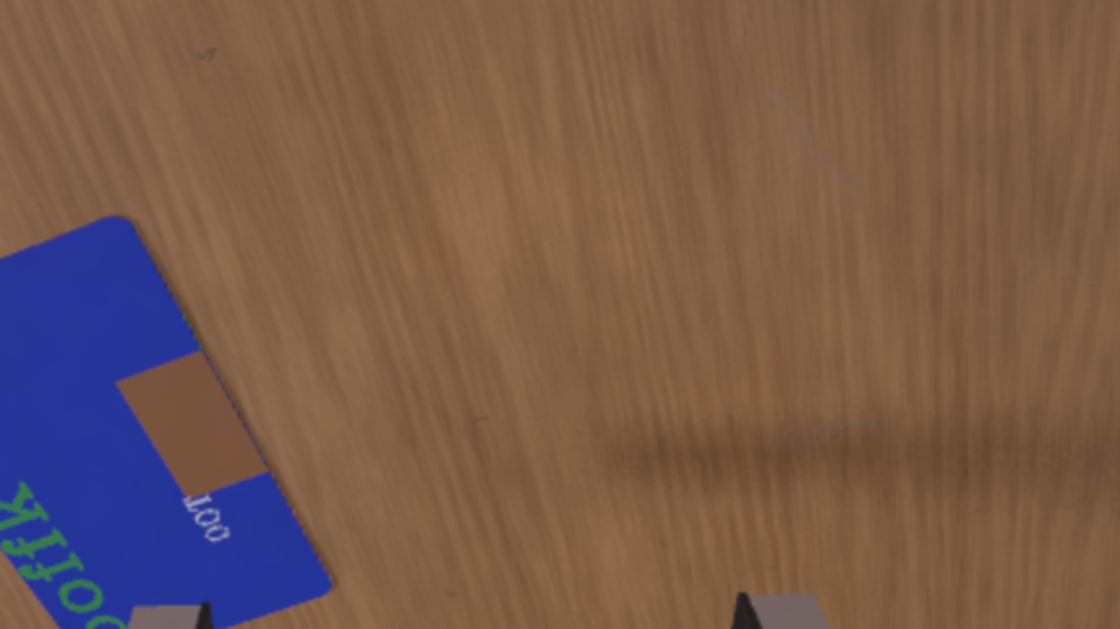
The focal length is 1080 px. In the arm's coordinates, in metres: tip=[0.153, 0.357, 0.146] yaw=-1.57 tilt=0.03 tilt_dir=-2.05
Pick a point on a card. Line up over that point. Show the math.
Card: pixel (92, 437)
Spot straight below the gripper: (452, 444)
Error right in the picture ≈ -0.065 m
Error up in the picture ≈ 0.004 m
Picture right, in the arm's axes = (cos(yaw), sin(yaw)) = (cos(-1.57), sin(-1.57)) = (0.001, -1.000)
Picture up, in the arm's axes = (-sin(yaw), cos(yaw)) = (1.000, 0.001)
Move = error right * picture right + error up * picture up = -0.065 * (0.001, -1.000) + 0.004 * (1.000, 0.001) = (0.004, 0.065) m
New position = tip + move = (0.153, 0.357) + (0.004, 0.065) = (0.157, 0.422) m
Distance to move = sqrt(0.004^2 + 0.065^2) = 0.065 m
Lined up before the move (within 0.02 m)? 0.065 >= 0.02, so no
